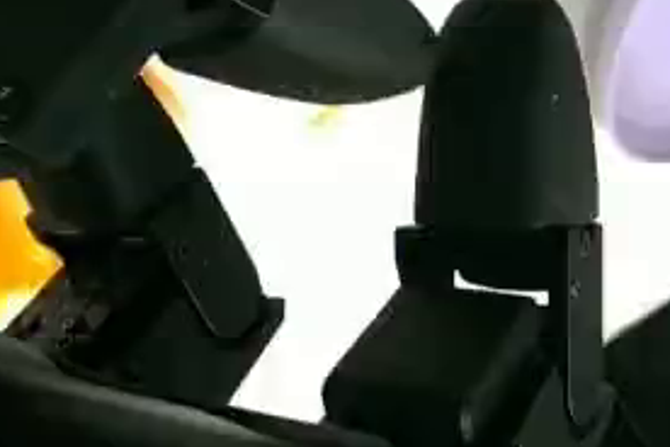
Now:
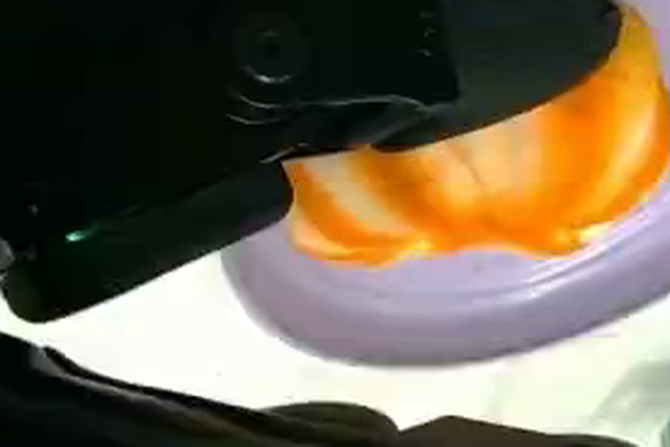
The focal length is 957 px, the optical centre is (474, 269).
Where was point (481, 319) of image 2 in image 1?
out of view
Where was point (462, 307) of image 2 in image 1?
out of view
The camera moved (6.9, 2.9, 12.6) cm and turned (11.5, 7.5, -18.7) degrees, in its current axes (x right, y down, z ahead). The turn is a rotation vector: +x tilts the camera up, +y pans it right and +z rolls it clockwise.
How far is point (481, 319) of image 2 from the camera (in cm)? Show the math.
In image 1: out of view, so can't triangulate
Estimated depth ≈ 32.5 cm
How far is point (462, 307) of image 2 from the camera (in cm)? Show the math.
In image 1: out of view, so can't triangulate
Estimated depth ≈ 32.1 cm
